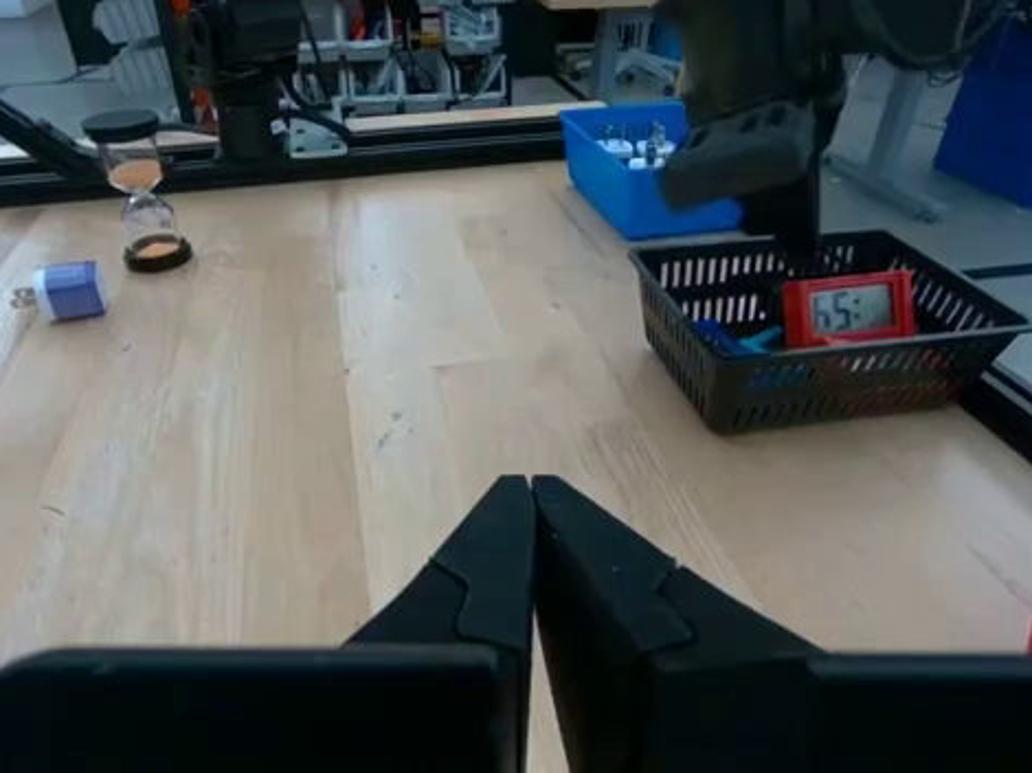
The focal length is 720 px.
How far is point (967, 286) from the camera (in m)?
0.343
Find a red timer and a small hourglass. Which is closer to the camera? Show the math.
Red timer: pixel (846, 308), depth ≈ 35.5 cm
Small hourglass: pixel (119, 132), depth ≈ 44.1 cm
Compare the depths: 35.5 < 44.1
Closer to the camera: red timer
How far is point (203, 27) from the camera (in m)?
0.546
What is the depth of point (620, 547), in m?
0.079
